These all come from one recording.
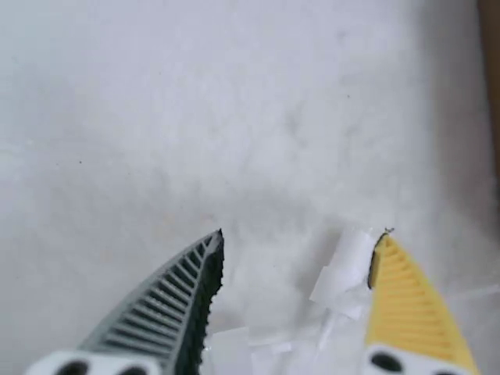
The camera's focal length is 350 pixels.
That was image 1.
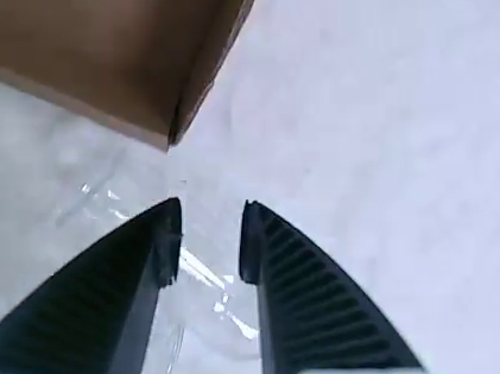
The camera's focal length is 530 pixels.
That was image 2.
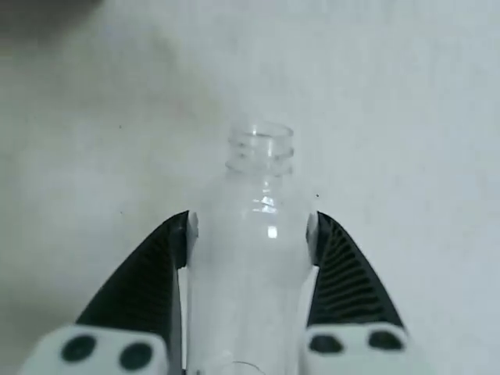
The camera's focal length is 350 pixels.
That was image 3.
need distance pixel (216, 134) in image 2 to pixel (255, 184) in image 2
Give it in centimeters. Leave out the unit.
2.6

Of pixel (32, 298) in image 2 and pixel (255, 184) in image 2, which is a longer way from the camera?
pixel (255, 184) in image 2

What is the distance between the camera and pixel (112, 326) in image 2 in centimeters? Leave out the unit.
9.4

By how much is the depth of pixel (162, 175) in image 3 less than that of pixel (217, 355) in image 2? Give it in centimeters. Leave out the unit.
5.9

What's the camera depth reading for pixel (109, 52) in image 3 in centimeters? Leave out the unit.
16.6

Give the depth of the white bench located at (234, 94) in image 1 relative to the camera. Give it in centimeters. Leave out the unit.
20.3

